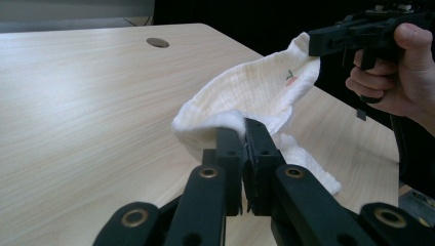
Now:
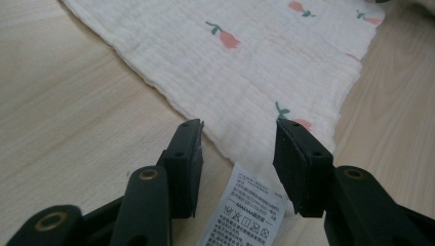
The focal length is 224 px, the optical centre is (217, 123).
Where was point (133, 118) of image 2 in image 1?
out of view
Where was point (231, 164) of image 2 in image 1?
out of view
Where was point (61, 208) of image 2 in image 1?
on the gripper
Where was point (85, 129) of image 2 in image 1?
out of view
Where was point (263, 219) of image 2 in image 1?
out of view
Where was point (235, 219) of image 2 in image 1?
out of view
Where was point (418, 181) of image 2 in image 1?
out of view
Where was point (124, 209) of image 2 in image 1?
on the gripper
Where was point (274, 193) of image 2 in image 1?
out of view
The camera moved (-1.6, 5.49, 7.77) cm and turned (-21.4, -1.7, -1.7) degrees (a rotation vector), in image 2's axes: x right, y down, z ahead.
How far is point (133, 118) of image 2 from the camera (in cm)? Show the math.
In image 1: out of view, so can't triangulate
Depth ≈ 11.9 cm
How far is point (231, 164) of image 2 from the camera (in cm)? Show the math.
In image 1: out of view, so can't triangulate
Depth ≈ 12.2 cm
